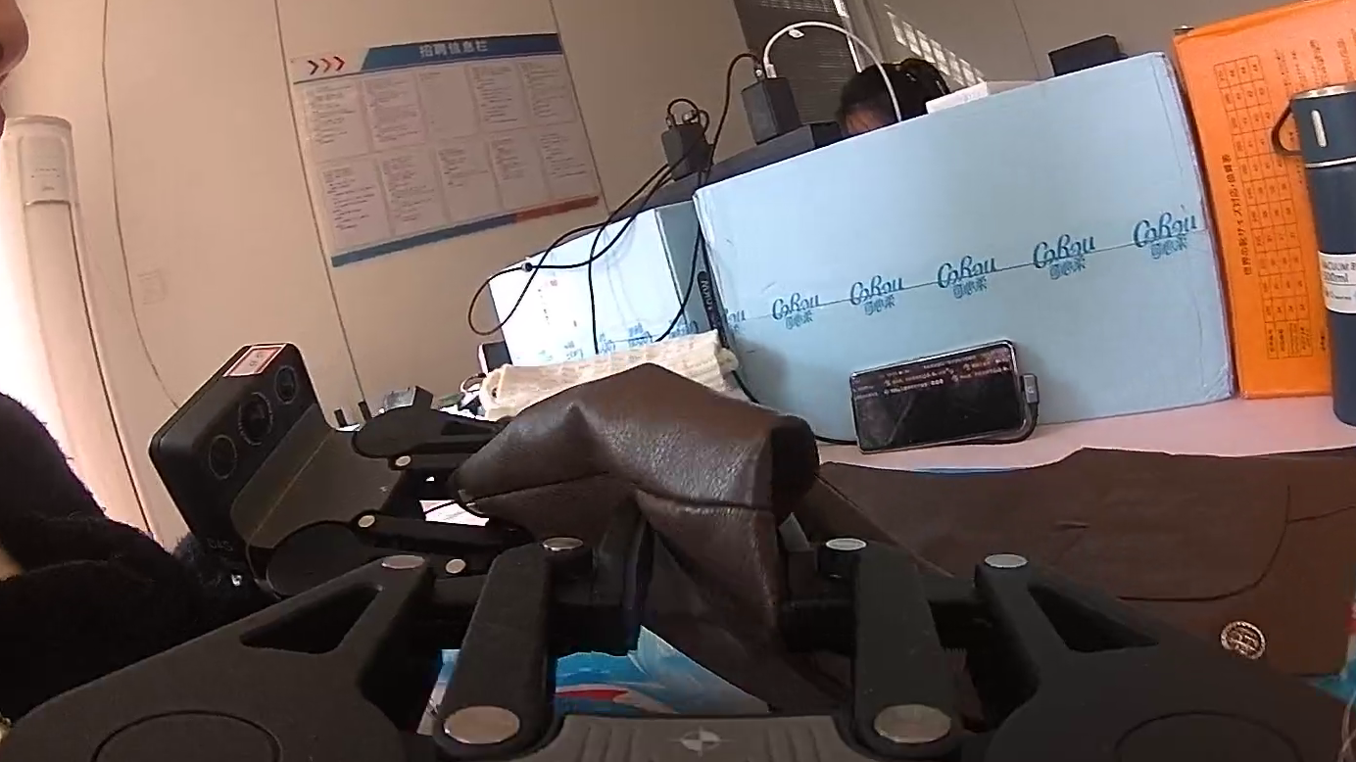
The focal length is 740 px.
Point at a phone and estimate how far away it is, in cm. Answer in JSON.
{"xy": [942, 397], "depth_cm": 61.6}
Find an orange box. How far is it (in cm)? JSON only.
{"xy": [1250, 196], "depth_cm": 42.6}
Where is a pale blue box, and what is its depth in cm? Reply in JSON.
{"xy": [966, 274], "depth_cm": 59.3}
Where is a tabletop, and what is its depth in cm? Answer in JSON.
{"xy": [1211, 416], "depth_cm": 46.4}
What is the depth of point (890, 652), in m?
0.068
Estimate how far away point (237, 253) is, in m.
2.088
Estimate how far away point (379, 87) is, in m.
2.446
